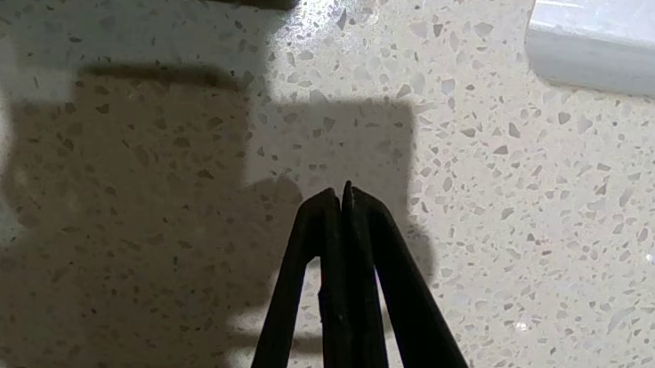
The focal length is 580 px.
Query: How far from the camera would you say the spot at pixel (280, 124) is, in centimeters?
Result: 17.6 cm
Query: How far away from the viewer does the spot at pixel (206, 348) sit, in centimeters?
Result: 20.1 cm
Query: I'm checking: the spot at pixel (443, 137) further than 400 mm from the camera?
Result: no
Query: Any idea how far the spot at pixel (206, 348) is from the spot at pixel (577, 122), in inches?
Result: 5.7 in
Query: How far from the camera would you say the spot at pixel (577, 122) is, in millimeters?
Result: 192 mm
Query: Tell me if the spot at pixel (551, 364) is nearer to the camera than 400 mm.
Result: yes
